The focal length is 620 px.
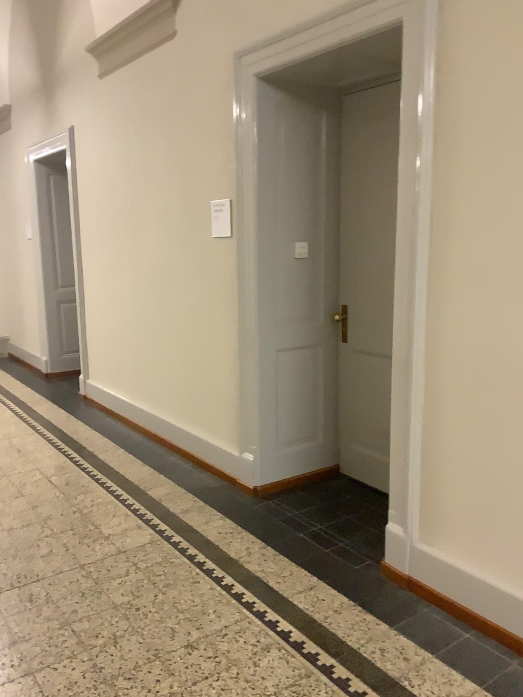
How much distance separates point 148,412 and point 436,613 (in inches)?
112

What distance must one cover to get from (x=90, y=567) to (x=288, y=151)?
2386mm

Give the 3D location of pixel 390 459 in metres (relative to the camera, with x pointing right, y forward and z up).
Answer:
(0.56, 2.70, -0.48)

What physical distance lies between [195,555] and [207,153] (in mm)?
2349

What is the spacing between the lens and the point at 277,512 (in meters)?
3.46

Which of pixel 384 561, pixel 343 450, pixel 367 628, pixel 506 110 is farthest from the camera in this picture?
pixel 343 450

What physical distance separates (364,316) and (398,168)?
130 cm

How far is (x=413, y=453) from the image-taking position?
8.67ft

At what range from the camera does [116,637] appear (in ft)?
7.85

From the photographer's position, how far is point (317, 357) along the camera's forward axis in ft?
12.4

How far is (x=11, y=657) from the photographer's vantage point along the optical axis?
2.28m

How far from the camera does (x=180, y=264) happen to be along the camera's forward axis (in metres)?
4.18

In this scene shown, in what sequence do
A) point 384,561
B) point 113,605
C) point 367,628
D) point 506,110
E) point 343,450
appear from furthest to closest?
point 343,450 → point 384,561 → point 113,605 → point 367,628 → point 506,110

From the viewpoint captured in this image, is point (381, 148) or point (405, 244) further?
point (381, 148)

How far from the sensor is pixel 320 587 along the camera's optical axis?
8.85ft

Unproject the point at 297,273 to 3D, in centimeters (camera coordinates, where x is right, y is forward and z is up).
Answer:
(21, 362, 44)

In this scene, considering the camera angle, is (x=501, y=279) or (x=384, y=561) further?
(x=384, y=561)

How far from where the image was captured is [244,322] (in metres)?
3.61

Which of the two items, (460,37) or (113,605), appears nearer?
(460,37)

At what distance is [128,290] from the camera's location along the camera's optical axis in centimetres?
493

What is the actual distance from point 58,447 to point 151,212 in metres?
1.83

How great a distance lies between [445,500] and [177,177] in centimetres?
268

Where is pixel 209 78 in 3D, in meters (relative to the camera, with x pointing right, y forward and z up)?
(-0.31, 3.68, 1.62)
